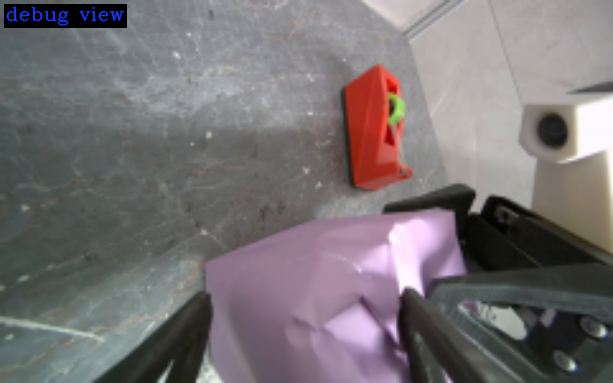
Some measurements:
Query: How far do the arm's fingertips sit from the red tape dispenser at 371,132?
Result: The straight-line distance between the gripper tips and the red tape dispenser at 371,132 is 241 mm.
